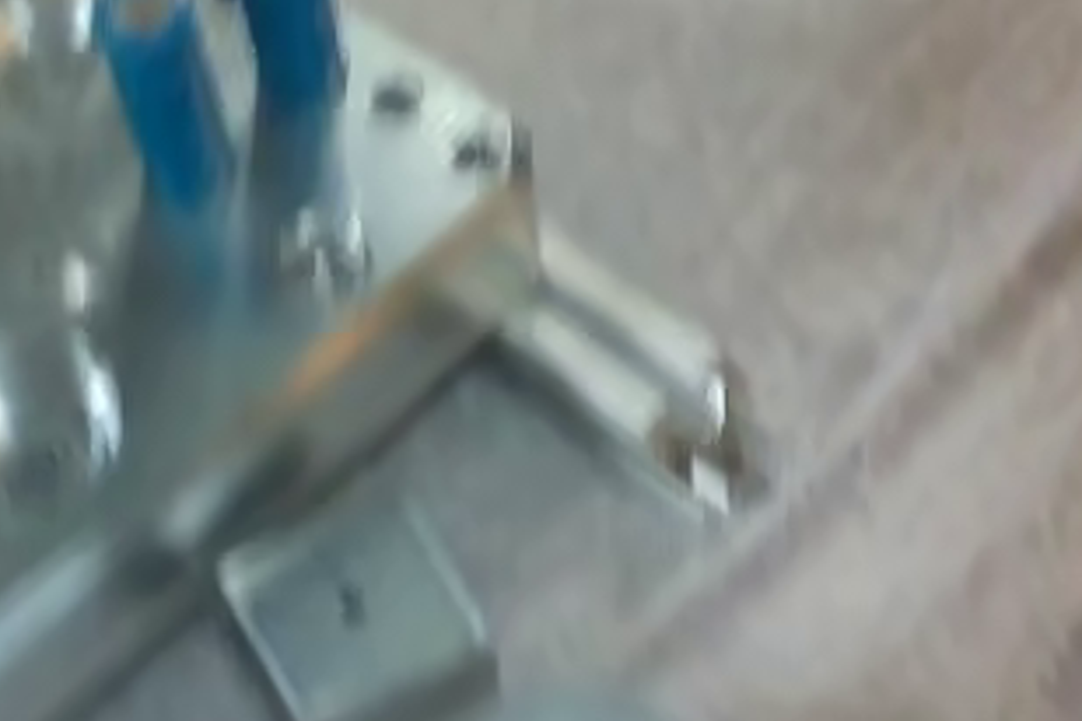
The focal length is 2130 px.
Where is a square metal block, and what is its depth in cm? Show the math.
Pixel: (358, 614)
Opposite edges: (265, 670), (459, 580)
Apparent size = √((459 − 265)² + (670 − 580)²) = 214 px
True size ≈ 4.0 cm
Depth = focal length × true size / apparent size = 2130 × 4.0 / 214 = 39.8 cm
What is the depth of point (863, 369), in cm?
43.9
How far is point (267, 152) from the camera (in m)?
0.417
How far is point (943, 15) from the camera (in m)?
0.480
